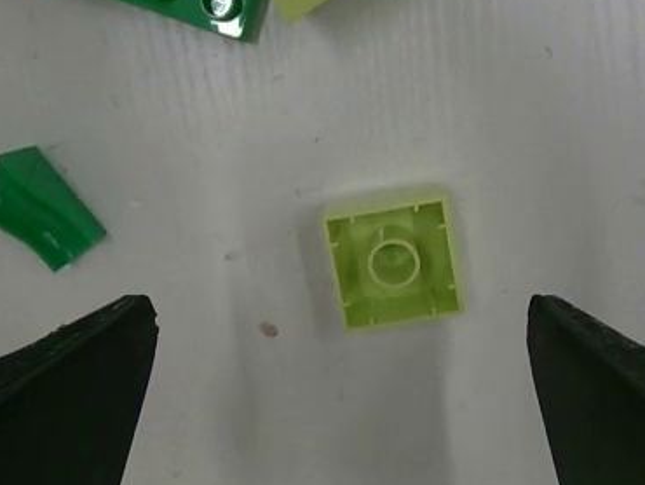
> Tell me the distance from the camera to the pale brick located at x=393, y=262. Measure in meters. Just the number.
0.177
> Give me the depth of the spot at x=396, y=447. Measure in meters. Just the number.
0.207
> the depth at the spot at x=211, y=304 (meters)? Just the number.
0.200
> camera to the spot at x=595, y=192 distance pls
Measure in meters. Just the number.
0.182
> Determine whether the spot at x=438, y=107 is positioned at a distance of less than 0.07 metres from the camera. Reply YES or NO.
NO.
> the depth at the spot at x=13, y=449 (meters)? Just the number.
0.095
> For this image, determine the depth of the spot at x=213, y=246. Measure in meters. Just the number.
0.195
